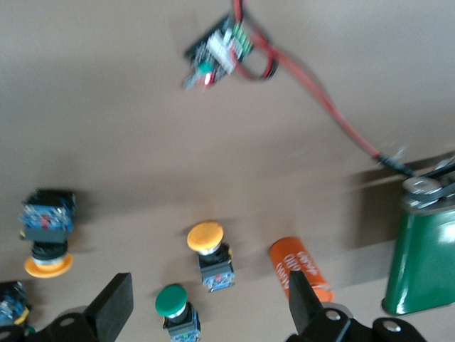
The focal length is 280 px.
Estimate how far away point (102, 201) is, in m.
0.28
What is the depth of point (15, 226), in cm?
27.3
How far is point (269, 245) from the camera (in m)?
0.34
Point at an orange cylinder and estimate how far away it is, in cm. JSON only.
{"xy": [289, 256], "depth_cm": 31.2}
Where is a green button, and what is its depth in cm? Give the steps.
Pixel: (171, 299)
Opposite edges: (157, 310), (184, 290)
Span in the image = √((184 − 157)² + (310 − 290)²) = 34 px
Physical span ≈ 3.7 cm
Depth = focal length × physical span ÷ span in the image = 280 × 3.7 ÷ 34 = 30.5 cm
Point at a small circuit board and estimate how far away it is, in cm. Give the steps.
Pixel: (214, 56)
Opposite edges: (184, 83), (243, 30)
Span in the image = √((243 − 184)² + (83 − 30)²) = 79 px
Physical span ≈ 6.6 cm
Depth = focal length × physical span ÷ span in the image = 280 × 6.6 ÷ 79 = 23.4 cm
